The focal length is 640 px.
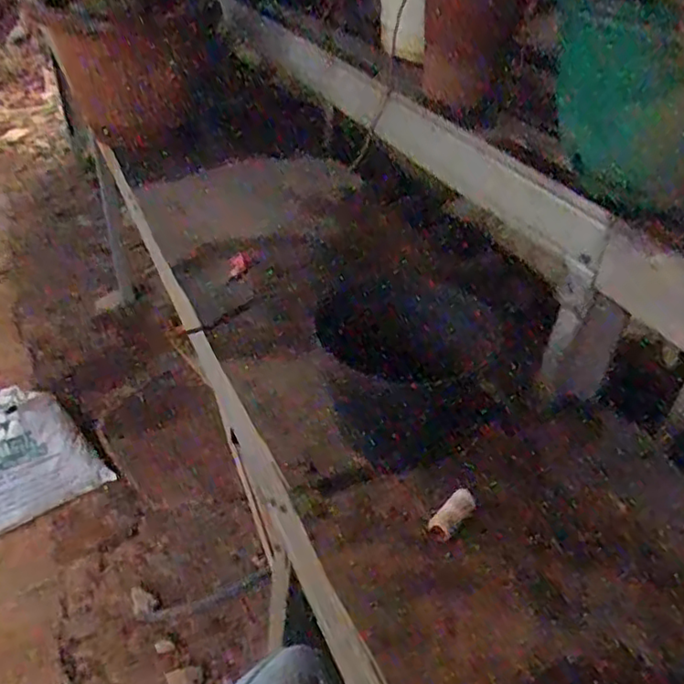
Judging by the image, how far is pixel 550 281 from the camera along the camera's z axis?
2.124 feet

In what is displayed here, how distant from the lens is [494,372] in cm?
69.0

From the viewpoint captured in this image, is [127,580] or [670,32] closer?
[670,32]

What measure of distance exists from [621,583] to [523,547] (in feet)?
0.290

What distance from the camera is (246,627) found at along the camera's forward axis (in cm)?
108.6

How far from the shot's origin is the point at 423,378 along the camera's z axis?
679mm

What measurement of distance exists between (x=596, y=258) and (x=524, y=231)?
82mm

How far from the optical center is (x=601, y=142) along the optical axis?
568 mm

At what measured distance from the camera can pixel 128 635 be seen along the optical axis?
1.130 meters

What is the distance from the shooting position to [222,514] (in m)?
1.300

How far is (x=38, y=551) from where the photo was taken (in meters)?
1.287

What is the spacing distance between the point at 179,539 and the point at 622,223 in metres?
1.019

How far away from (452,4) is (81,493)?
4.069 ft

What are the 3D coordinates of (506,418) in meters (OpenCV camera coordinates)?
(0.181, 0.084, 0.707)

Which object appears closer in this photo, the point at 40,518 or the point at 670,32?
the point at 670,32

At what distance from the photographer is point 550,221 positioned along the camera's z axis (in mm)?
608

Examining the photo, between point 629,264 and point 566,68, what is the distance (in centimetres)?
20.5

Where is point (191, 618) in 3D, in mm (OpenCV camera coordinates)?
(-258, 475, 1104)

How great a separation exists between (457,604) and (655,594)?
0.175 meters

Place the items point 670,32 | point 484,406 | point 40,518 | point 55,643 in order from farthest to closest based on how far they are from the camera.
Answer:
point 40,518 > point 55,643 > point 484,406 > point 670,32

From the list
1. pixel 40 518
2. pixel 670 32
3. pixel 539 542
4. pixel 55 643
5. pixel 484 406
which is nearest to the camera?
pixel 670 32

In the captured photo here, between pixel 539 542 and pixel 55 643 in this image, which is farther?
pixel 55 643

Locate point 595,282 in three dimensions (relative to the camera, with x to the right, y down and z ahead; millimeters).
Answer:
(253, -60, 641)
